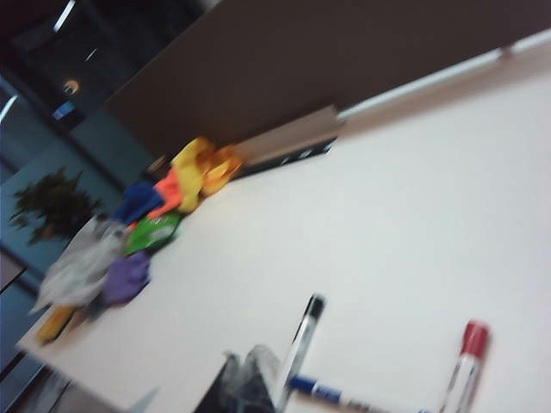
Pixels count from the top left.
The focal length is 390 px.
Q: Would the black cap located at <316, 303> need a longer hook than the red cap located at <475, 337> to pull it in to the camera?
A: yes
Q: A crop window is centered on the red cap located at <475, 337>. To re-center it on the black cap located at <316, 303>, which way should it slide, right or left?
A: left
Q: If this photo were flipped vertically, top to bottom, would the red cap located at <475, 337> be on the right or left side of the black cap located at <316, 303>?
A: right
